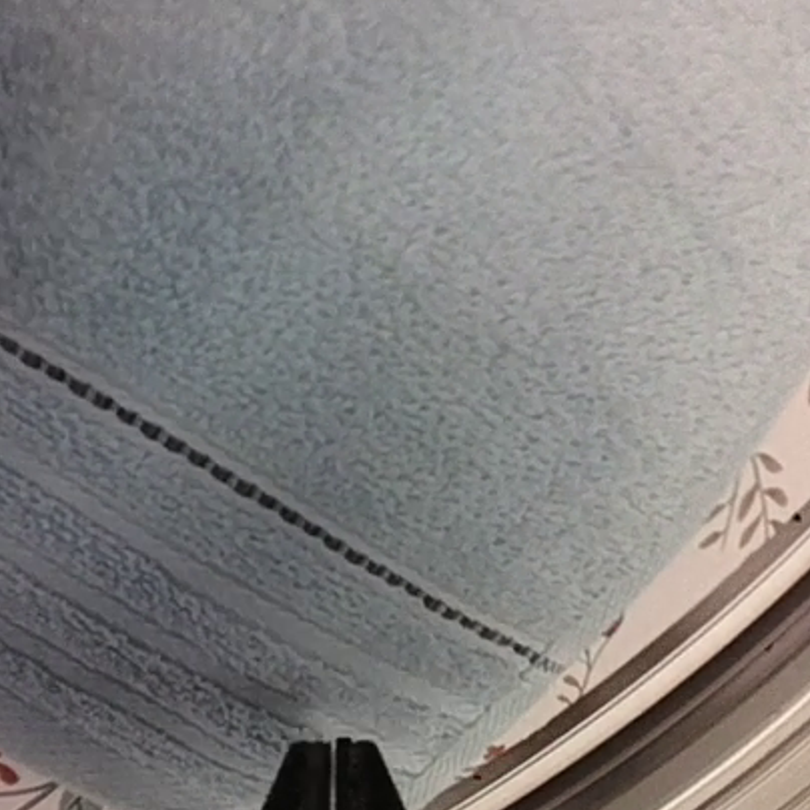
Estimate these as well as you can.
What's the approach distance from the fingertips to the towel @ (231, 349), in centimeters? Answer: approximately 2.0 centimeters
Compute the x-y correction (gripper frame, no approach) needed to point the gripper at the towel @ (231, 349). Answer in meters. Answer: left 0.013 meters, up 0.058 meters
